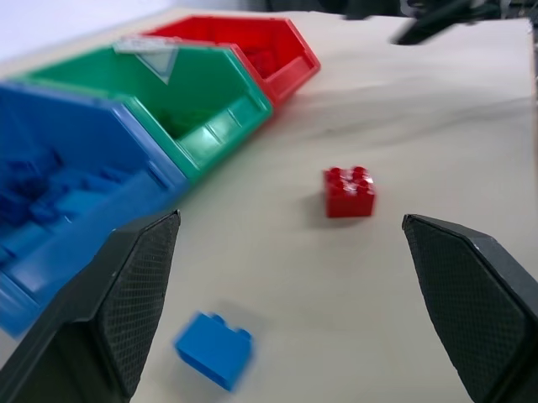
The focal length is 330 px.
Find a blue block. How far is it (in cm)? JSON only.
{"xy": [213, 348], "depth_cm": 15.0}
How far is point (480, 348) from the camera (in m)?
0.066
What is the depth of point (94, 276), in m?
0.063
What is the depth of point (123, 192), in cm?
19.4
